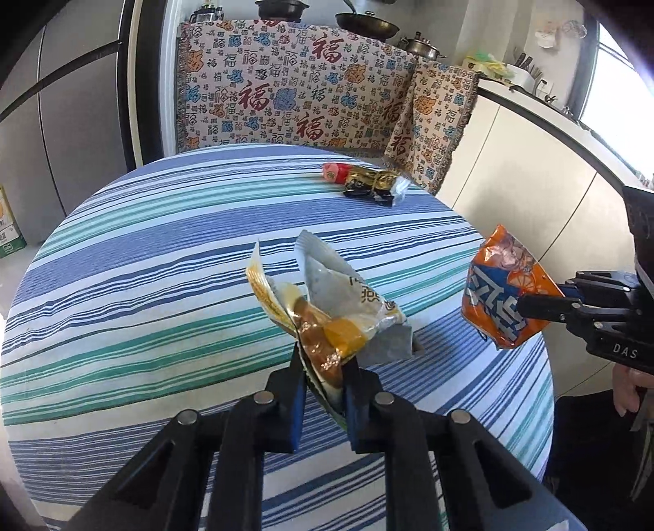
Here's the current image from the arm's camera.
I'm trying to tell which is farther from the camera, the crumpled yellow-and-silver foil snack wrapper @ 327,310 or the round table @ 122,286. Reply in plain English. -> The round table is more distant.
What is the depth value of the spot at 376,212? Reply in plain English. -> Close to 31.1 centimeters.
which of the spot at 295,401 and the spot at 272,297 does the camera see from farther away
Reply in plain English. -> The spot at 272,297 is farther.
I want to know how far the spot at 157,202 is from the camera. Reply in plain English. -> The spot at 157,202 sits about 24.7 centimeters away.
In this image, which is closer: the spot at 213,375 or the spot at 170,218? Reply in plain English. -> Closer: the spot at 213,375
Depth reading at the spot at 273,91? Reply in plain English. -> Estimated at 71.0 centimeters.
